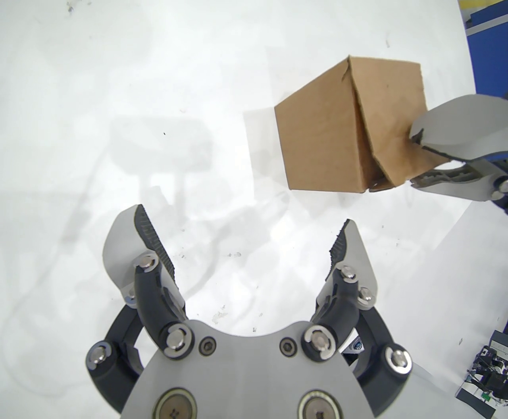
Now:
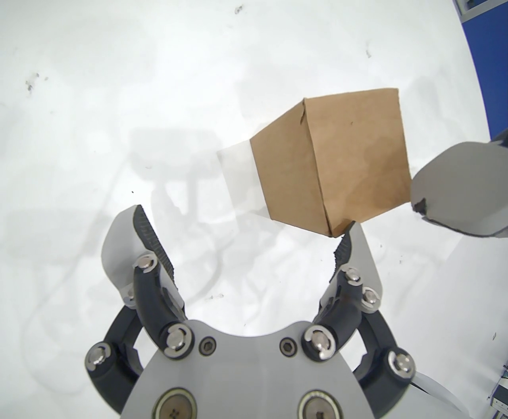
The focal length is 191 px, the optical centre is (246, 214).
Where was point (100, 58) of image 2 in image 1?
out of view
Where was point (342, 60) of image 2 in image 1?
[366, 44]
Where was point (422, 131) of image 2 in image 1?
hidden
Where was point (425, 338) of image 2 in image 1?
[410, 323]
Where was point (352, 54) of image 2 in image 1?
[374, 41]
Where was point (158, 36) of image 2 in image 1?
out of view
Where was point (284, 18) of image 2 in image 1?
out of view
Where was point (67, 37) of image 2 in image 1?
out of view
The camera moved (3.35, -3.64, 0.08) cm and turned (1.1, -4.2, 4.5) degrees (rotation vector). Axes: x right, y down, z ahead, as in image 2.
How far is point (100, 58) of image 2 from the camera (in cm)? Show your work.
Same point in image 1: out of view, so can't triangulate
Depth ≈ 12.8 cm
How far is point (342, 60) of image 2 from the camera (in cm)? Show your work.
Same point in image 1: (366, 44)
Lens distortion: too large to triangulate
Depth ≈ 19.7 cm
